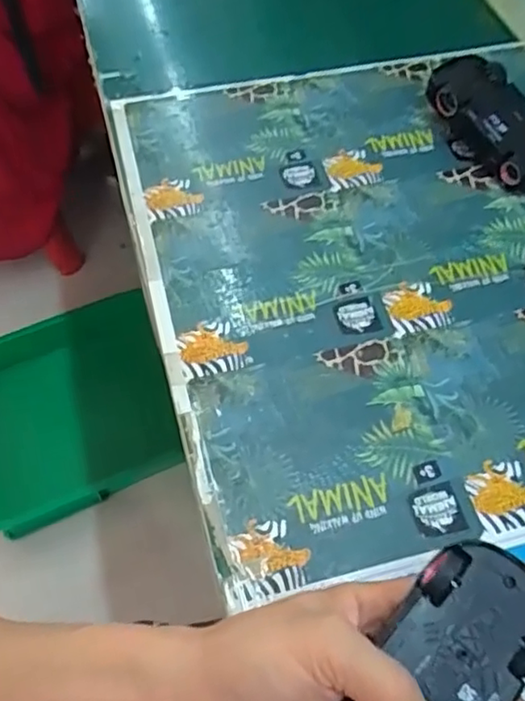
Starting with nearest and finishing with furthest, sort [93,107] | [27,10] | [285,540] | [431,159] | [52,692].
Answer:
[52,692] → [285,540] → [431,159] → [27,10] → [93,107]

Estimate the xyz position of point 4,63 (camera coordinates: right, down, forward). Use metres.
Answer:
(-0.442, -0.491, 1.094)

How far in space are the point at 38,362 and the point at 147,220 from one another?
2.843ft

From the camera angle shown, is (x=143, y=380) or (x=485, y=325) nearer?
(x=485, y=325)

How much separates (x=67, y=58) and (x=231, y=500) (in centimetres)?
101.0

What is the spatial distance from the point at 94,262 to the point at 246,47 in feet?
2.477

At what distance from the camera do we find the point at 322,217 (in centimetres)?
47.6

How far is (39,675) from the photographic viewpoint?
0.276 metres

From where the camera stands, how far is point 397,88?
21.88 inches

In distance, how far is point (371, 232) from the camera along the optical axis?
0.466 metres

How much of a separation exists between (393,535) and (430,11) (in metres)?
0.618

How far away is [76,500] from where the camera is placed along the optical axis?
1.048m

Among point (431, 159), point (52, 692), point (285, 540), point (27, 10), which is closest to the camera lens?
point (52, 692)

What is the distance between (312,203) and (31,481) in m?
0.936

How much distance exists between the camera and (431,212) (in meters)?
0.475

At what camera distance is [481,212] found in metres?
0.479

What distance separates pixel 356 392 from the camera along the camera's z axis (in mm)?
392

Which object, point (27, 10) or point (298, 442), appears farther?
point (27, 10)

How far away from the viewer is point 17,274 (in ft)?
4.481

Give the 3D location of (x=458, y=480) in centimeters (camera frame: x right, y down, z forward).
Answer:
(11.5, 7.7, 36.2)

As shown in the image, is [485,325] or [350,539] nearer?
[350,539]

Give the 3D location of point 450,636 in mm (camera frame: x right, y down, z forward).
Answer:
(80, 122, 259)

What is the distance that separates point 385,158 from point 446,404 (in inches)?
8.79
